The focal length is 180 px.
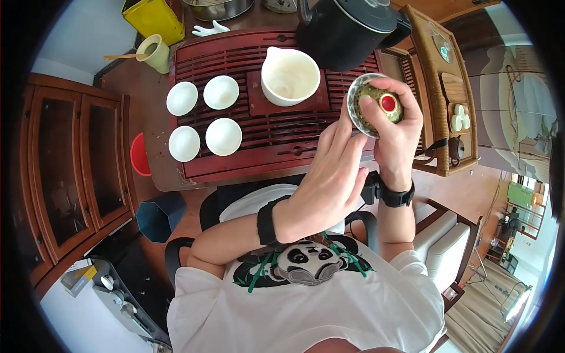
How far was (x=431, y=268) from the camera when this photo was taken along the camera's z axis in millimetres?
838

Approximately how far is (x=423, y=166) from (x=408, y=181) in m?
0.524

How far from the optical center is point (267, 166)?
307 mm

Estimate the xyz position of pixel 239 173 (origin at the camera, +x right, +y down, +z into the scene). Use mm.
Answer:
(-84, -8, 309)

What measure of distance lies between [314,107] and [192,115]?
214 mm

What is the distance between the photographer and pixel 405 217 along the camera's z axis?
26.0cm

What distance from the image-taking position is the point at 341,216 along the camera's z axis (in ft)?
0.657

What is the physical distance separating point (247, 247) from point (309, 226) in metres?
0.105

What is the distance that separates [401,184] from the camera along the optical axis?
0.692ft

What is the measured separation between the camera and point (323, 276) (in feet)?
0.733

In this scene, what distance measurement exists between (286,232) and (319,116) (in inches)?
8.22

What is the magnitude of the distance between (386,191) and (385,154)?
8.0 cm

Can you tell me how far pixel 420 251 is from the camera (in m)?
0.865

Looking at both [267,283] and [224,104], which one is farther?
[224,104]

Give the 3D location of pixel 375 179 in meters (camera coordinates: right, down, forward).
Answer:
(0.134, 0.003, 0.254)

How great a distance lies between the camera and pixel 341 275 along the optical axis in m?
0.215

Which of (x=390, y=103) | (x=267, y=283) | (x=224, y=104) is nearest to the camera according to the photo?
(x=390, y=103)

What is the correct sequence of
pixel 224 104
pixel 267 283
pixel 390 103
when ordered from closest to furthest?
pixel 390 103 < pixel 267 283 < pixel 224 104

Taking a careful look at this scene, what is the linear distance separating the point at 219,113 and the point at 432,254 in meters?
1.390

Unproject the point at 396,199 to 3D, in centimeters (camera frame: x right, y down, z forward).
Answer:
(16.2, 3.2, 23.5)

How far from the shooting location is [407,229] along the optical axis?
0.275 metres

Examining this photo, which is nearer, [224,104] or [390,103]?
[390,103]
